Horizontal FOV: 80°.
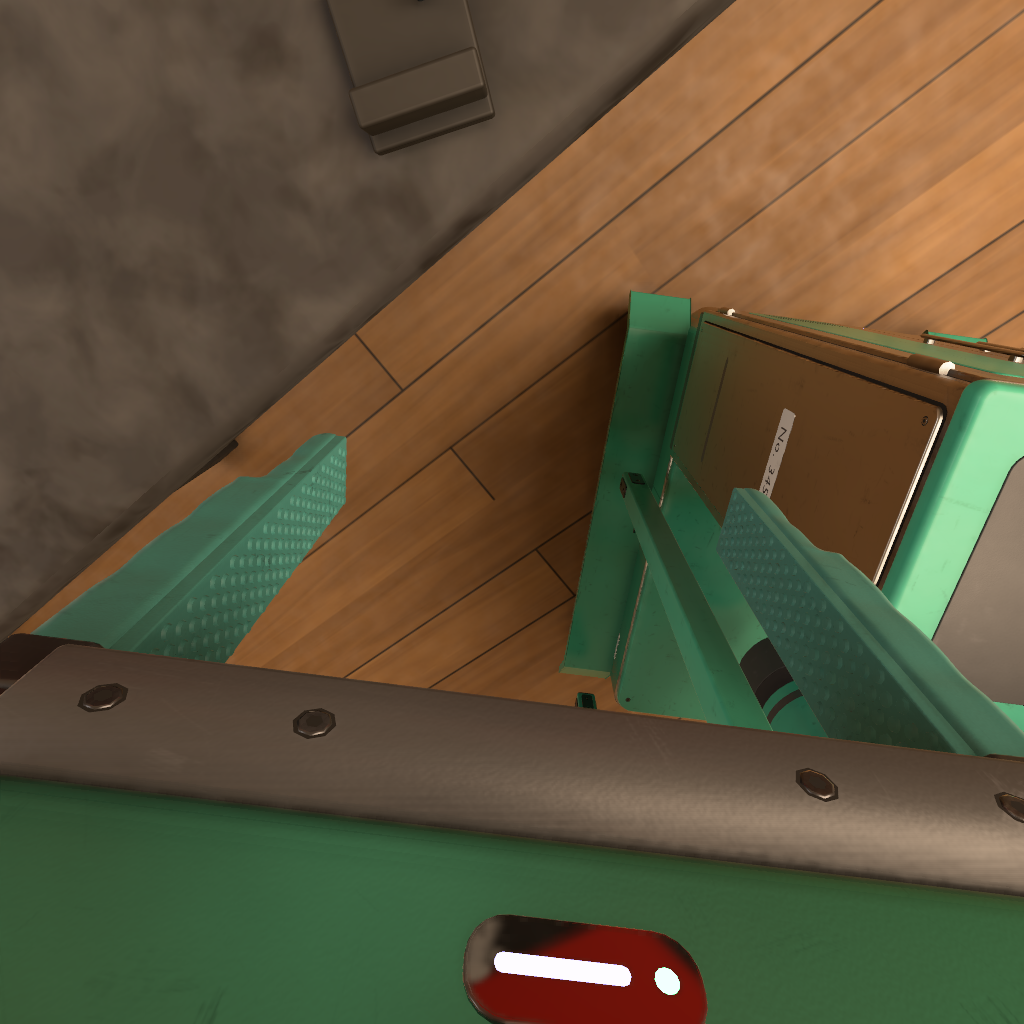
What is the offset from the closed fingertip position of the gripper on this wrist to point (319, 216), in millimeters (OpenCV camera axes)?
(-109, -149, 114)

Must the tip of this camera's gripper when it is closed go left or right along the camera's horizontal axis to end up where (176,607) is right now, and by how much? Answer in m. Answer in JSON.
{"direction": "left", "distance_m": 0.066}

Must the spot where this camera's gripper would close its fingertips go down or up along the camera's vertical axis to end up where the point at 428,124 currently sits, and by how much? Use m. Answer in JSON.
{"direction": "up", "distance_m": 0.181}

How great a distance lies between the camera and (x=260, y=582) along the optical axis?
0.466 feet

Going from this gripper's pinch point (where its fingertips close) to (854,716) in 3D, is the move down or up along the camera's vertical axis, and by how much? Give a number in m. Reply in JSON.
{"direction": "down", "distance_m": 0.047}

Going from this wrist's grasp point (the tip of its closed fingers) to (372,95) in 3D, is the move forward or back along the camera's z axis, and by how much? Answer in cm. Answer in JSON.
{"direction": "forward", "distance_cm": 6.5}

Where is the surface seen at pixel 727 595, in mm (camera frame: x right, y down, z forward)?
(341, 132, 970)

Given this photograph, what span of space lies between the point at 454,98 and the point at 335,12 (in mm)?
70

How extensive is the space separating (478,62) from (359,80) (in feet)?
0.203

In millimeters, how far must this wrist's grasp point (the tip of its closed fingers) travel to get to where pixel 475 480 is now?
941

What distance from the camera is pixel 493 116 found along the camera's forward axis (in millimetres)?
298

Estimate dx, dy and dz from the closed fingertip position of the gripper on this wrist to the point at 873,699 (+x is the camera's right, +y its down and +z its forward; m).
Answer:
(0.061, 0.042, -0.090)

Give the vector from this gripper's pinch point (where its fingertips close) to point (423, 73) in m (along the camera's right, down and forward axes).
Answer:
(-0.047, -0.186, 0.061)

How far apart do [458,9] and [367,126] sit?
67 millimetres

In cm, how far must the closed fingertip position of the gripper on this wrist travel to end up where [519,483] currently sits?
93.7

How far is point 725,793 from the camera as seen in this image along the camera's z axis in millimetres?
68

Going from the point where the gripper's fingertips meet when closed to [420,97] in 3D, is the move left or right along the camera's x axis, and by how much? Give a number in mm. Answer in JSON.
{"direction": "left", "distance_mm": 49}

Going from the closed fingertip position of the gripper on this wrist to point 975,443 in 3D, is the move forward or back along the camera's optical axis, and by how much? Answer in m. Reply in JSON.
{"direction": "forward", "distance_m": 0.093}

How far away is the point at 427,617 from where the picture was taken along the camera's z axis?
1.266 m

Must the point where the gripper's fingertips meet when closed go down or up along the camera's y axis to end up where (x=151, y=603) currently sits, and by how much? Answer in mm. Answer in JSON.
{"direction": "down", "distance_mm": 21}
